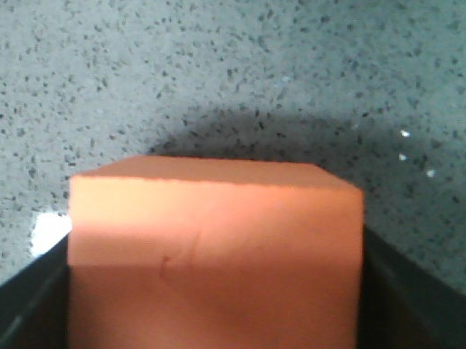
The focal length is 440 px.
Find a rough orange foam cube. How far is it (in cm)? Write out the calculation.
Location: (198, 253)
Opposite edges: (68, 252), (361, 252)
Apparent span = 361 - 68 = 293 px
True span ≈ 5.5 cm
Distance from the camera = focal length × true span / apparent span = 440 × 5.5 / 293 = 8.3 cm
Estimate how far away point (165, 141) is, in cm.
15.5
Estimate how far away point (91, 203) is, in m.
0.085
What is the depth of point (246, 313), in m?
0.083
